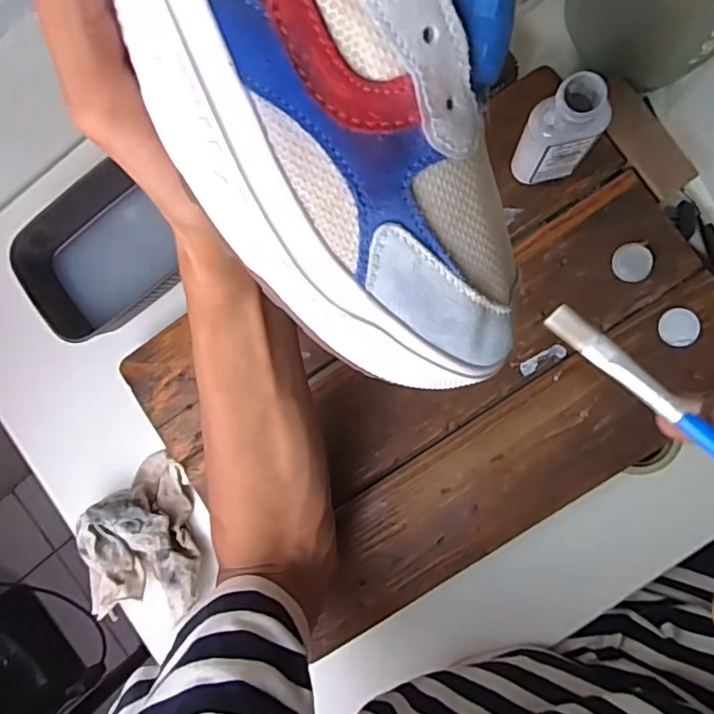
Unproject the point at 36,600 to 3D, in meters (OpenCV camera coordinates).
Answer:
(-0.779, 0.593, 1.372)

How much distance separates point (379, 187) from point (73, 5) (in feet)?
0.322

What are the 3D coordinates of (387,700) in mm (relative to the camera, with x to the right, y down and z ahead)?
(19, 219, 360)

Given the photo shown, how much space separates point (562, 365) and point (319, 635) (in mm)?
276

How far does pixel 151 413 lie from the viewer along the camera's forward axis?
464 millimetres

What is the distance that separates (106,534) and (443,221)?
1.366 feet

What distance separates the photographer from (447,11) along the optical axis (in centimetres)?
13.9

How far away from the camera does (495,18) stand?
0.148 m

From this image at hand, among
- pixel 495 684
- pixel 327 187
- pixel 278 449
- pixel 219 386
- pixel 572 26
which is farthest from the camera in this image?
pixel 572 26

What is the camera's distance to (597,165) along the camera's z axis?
1.374 feet

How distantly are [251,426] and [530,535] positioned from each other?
30.8 centimetres

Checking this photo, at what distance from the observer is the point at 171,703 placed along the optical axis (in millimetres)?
280

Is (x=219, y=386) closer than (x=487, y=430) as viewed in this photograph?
Yes

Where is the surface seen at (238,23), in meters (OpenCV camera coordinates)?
(-0.030, -0.086, 0.145)

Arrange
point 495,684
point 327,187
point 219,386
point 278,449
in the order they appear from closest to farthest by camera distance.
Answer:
point 327,187, point 219,386, point 278,449, point 495,684

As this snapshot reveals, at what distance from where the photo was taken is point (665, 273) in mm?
408

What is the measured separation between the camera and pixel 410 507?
432 mm

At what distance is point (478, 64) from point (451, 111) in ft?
0.051

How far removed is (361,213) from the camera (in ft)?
0.535

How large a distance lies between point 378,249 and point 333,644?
37.0 centimetres

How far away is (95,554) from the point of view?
1.509ft

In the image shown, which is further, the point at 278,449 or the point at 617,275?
the point at 617,275

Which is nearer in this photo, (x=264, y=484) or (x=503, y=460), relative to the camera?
(x=264, y=484)
